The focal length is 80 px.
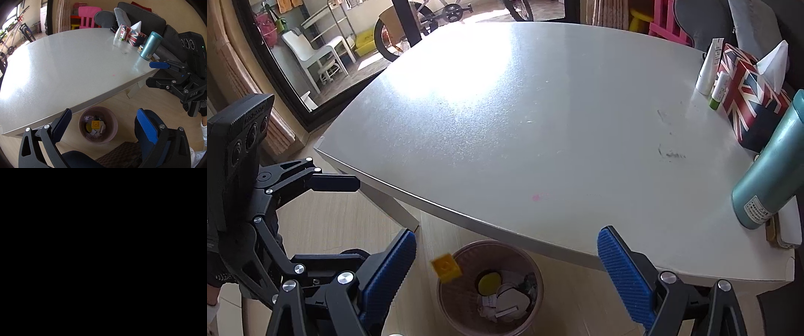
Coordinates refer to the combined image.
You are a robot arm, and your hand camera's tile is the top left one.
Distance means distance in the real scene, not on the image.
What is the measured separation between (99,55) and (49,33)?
1.515 m

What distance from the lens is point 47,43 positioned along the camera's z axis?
29.9 cm

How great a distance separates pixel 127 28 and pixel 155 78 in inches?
18.54

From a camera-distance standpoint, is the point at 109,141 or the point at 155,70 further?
the point at 109,141

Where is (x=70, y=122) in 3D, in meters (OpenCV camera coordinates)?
(-0.265, 0.273, 0.536)

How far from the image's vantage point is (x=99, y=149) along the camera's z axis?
1.528 feet

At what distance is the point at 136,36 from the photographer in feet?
1.238

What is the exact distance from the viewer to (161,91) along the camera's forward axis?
0.939 metres

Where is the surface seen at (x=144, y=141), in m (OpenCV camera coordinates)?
(0.161, 0.218, 0.239)

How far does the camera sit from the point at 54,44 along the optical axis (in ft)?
0.988

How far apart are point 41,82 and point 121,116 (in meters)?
0.634

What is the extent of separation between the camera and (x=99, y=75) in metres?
0.240

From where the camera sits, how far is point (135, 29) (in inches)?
14.84

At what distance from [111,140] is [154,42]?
698 mm

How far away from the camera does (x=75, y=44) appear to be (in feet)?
1.052

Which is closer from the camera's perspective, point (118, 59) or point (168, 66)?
point (168, 66)

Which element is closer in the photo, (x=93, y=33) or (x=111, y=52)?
(x=111, y=52)
